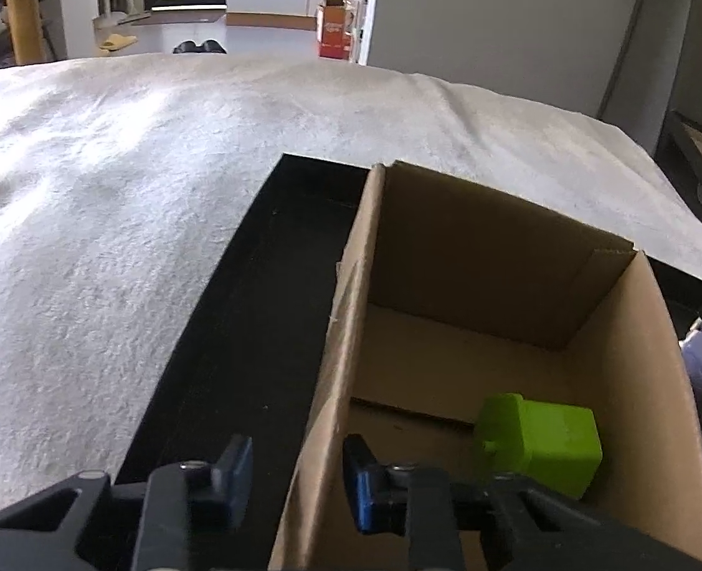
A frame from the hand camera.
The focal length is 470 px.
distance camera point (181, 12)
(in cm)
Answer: 249.7 cm
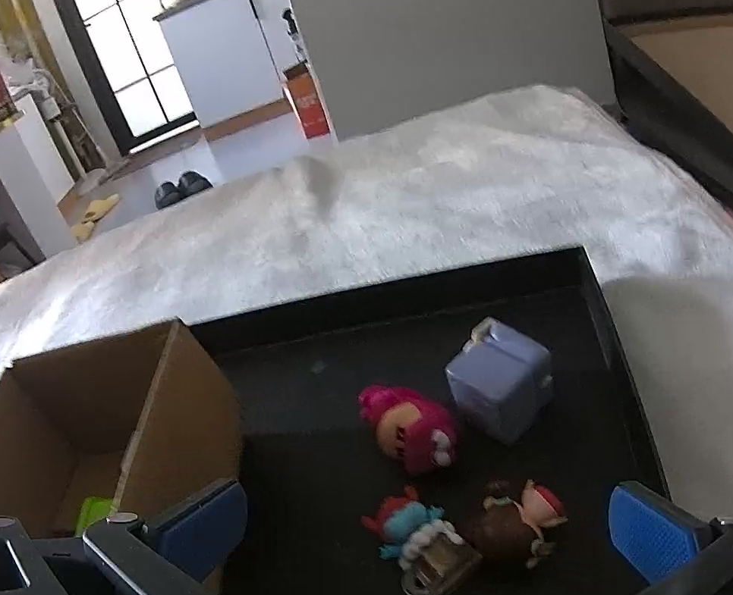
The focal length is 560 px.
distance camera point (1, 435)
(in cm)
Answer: 29.4 cm
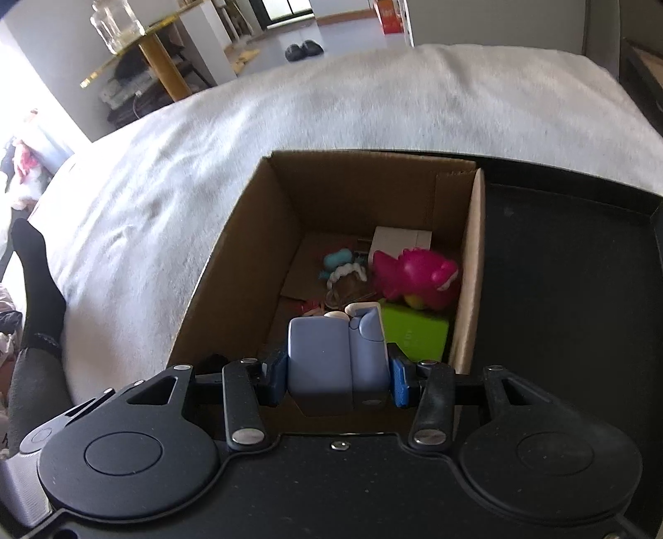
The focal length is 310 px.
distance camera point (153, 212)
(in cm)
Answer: 39.2 cm
